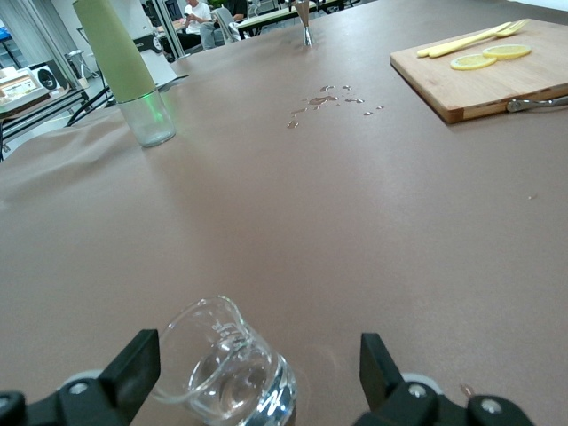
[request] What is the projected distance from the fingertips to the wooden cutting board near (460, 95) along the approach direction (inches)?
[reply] About 9.9 in
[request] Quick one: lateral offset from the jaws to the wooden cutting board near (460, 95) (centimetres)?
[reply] Right by 21.6 cm
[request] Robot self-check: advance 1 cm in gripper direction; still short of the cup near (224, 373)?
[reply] Yes
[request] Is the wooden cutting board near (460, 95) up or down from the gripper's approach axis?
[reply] Up
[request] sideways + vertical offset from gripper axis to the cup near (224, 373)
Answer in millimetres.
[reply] Left by 23 mm, down by 31 mm
